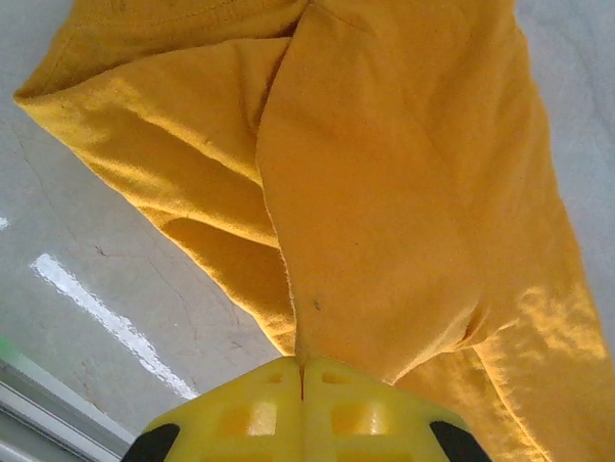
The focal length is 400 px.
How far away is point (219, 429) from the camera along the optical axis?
0.221ft

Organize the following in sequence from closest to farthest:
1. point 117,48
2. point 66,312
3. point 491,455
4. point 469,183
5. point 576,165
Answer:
point 117,48
point 66,312
point 469,183
point 576,165
point 491,455

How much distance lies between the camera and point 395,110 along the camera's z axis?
20.3 centimetres

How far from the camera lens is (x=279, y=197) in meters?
0.175

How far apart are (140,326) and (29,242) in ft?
0.203

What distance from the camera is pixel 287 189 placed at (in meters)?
0.178

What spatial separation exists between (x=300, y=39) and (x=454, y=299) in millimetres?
158

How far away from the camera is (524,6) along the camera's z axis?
229mm

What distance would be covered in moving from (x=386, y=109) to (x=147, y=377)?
0.594 feet

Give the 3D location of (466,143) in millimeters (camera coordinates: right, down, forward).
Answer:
(89, -49, 224)

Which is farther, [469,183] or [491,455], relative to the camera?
[491,455]

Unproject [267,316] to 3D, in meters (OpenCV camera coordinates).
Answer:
(-0.020, 0.043, 0.202)

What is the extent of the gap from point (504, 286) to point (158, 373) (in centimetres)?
22.0

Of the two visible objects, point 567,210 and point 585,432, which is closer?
point 567,210

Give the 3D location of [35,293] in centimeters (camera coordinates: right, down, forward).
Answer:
(-11.9, 2.7, 17.1)

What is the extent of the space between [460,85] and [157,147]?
0.159m

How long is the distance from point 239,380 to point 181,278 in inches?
4.99

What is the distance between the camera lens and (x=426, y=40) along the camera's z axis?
8.07 inches

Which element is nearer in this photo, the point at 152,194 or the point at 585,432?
the point at 152,194

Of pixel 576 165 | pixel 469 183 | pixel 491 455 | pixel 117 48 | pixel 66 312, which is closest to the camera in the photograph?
pixel 117 48

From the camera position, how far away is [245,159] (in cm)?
17.4

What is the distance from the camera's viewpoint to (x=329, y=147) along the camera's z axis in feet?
0.616

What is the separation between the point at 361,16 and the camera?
7.23 inches
